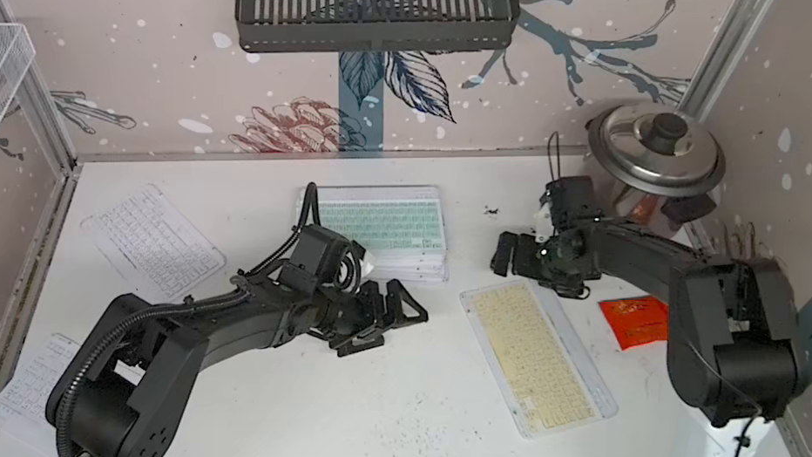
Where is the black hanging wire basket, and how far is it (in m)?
(340, 12), 1.067 m
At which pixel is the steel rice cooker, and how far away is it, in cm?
(651, 153), 96.6 cm
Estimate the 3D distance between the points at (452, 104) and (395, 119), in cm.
11.2
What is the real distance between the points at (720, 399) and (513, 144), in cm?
78.4
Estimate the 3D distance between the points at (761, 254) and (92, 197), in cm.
114.4
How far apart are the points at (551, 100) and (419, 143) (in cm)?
25.9
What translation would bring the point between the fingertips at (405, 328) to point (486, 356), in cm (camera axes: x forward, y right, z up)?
5.9, 13.0, -5.4
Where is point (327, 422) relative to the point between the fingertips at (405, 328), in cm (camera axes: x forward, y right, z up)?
-0.7, -11.2, -13.2
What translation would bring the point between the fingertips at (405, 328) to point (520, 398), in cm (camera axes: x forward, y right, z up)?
0.5, 16.6, -10.1
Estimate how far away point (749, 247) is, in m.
1.027
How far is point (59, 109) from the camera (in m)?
1.195
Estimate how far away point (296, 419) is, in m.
0.903
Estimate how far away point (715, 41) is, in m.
1.068
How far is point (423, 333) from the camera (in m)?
0.988
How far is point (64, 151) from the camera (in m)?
1.241
